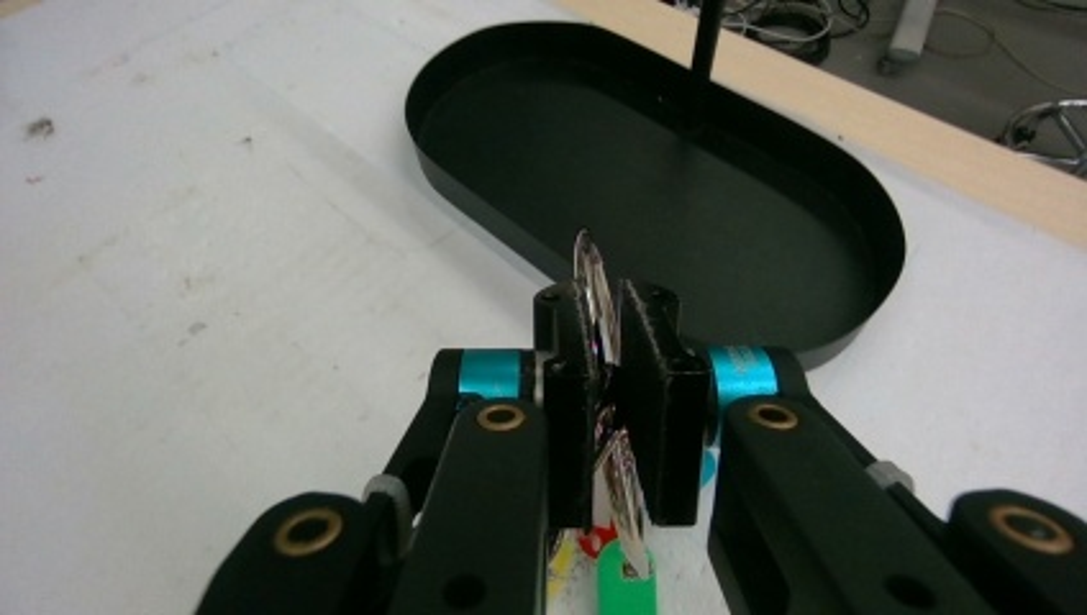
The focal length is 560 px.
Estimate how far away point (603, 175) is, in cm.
33.6
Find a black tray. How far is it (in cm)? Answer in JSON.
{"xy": [575, 134], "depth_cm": 35.5}
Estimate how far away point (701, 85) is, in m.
0.325
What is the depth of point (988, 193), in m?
0.336
